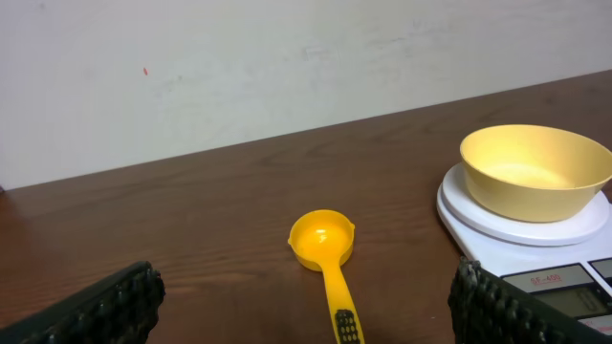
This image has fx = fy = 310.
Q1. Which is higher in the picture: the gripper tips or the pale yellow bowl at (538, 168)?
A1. the pale yellow bowl at (538, 168)

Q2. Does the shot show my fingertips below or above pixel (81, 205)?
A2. below

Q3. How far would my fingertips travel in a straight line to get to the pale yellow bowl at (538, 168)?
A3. about 0.330 metres

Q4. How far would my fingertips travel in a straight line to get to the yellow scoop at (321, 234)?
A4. about 0.243 metres

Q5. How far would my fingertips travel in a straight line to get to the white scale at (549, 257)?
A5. about 0.259 metres

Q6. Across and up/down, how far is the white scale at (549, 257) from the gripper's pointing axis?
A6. right by 0.200 metres, down by 0.103 metres

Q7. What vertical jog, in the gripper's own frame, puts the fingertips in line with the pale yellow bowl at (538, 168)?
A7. down by 0.065 metres

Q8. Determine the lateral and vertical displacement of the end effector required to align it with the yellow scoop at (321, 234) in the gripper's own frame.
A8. right by 0.015 metres, down by 0.136 metres

